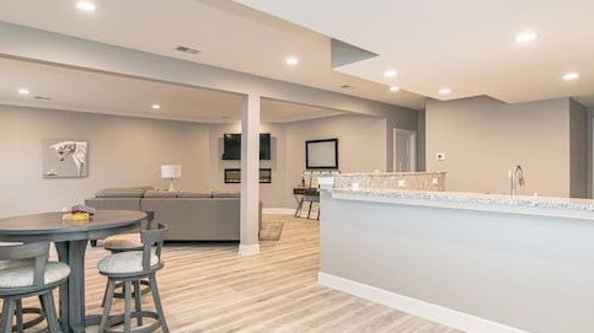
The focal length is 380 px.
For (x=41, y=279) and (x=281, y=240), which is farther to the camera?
(x=281, y=240)

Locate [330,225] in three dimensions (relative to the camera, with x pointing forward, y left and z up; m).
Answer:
(3.94, -0.34, -0.61)

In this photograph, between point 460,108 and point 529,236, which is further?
point 460,108

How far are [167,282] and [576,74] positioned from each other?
4843 millimetres

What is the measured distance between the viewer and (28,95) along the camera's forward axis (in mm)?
6616

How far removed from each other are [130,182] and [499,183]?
7.40m

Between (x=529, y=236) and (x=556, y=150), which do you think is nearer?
(x=529, y=236)

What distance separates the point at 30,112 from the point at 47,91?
139 centimetres

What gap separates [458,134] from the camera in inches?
252

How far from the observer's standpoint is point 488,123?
6.09 m

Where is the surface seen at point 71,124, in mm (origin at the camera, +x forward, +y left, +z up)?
(7749, 4654, 865)

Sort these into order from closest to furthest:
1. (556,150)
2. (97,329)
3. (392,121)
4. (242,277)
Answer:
1. (97,329)
2. (242,277)
3. (556,150)
4. (392,121)

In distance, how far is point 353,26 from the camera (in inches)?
106

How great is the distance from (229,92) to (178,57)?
88 centimetres

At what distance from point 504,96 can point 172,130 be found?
7.20m

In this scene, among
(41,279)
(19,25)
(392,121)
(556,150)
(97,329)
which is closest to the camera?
(41,279)

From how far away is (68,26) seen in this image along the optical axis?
3.43 m

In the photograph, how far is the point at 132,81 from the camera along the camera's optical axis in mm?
5631

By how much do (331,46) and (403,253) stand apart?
2.19 m

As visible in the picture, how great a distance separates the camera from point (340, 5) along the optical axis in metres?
2.35

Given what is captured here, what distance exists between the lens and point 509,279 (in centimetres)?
267

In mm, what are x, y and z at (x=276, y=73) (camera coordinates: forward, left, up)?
(5242, 293, 1297)

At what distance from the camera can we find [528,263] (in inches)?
102
